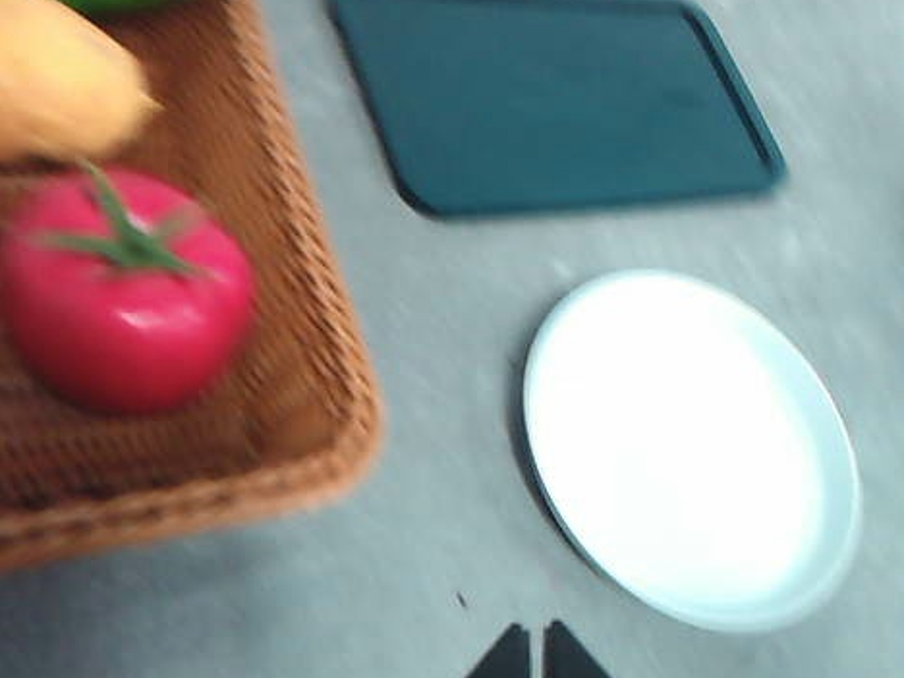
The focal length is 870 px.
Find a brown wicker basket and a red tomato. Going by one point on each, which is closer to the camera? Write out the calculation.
Brown wicker basket: at (24, 480), depth ≈ 30.5 cm
Red tomato: at (126, 290), depth ≈ 27.2 cm
Compare the depths: 27.2 < 30.5
Closer to the camera: red tomato
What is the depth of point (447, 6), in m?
0.501
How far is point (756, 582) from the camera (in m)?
0.423
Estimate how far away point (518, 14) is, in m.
0.525
